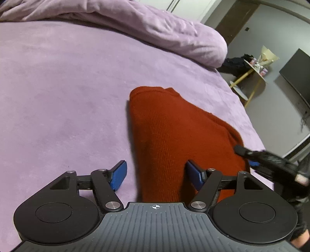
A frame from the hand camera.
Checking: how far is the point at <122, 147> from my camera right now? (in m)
0.195 meters
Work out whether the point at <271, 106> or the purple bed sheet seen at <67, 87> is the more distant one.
The point at <271, 106>
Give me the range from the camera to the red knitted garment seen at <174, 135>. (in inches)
6.9 inches
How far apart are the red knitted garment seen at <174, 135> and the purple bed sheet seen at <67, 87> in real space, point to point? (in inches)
7.6 inches
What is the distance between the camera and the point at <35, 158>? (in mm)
125 millimeters
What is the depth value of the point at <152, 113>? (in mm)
199 millimeters
